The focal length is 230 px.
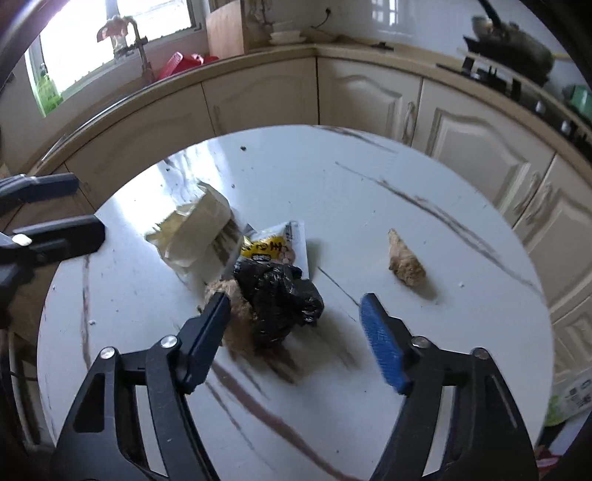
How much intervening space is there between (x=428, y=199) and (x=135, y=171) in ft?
2.197

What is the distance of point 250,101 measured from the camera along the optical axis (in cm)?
62.2

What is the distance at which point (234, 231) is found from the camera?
0.194m

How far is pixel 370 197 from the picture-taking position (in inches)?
8.20

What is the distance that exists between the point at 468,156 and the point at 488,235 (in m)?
0.481

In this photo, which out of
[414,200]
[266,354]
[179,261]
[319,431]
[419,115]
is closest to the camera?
[319,431]

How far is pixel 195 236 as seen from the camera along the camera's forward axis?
16.3cm

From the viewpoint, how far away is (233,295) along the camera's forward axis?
0.386ft

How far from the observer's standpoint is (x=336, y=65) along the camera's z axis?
0.626m

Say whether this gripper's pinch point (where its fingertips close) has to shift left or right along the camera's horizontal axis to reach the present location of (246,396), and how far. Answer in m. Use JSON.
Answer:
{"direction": "left", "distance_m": 0.030}

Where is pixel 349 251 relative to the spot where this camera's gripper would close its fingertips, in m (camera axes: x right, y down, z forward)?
(0.041, -0.027, 0.043)

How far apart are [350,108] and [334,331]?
802mm

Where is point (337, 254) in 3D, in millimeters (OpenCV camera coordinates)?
(32, 13, 171)

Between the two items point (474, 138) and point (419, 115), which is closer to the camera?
point (474, 138)

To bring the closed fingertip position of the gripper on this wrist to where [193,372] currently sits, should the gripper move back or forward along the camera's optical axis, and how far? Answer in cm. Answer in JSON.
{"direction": "back", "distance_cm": 6.6}

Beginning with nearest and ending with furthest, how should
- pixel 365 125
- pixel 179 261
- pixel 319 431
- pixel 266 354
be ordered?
pixel 319 431 → pixel 266 354 → pixel 179 261 → pixel 365 125

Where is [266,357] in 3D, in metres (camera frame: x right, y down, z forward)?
(-0.017, 0.074, 0.127)

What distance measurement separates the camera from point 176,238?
0.153m

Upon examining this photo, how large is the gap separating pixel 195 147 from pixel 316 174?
206mm

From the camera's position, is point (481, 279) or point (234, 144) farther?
point (234, 144)

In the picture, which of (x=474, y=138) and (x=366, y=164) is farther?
(x=474, y=138)

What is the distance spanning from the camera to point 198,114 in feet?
1.771

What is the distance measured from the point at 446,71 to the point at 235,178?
1.961ft

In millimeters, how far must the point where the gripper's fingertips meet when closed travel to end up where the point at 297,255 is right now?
39

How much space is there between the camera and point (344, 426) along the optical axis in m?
0.095

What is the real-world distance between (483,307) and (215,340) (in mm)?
185

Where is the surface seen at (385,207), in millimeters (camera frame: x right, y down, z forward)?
(84, -29, 199)
